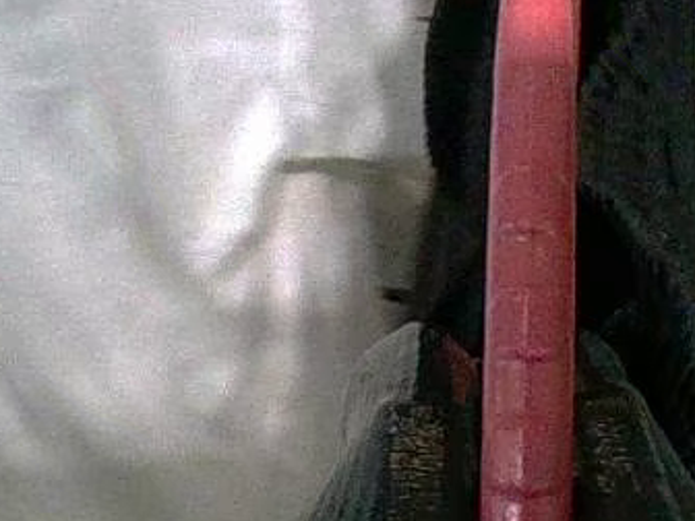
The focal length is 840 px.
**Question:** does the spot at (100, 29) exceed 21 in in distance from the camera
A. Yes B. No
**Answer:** B

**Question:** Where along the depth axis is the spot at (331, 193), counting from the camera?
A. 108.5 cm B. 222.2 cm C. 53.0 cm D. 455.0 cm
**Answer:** C

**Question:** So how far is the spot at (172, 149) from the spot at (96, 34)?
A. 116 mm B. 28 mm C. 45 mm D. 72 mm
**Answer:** D

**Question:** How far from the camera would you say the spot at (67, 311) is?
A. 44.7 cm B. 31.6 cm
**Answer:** A

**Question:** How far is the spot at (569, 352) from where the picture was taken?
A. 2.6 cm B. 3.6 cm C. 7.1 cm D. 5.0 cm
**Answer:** C

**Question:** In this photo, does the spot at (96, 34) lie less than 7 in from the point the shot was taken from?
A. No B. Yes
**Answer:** A

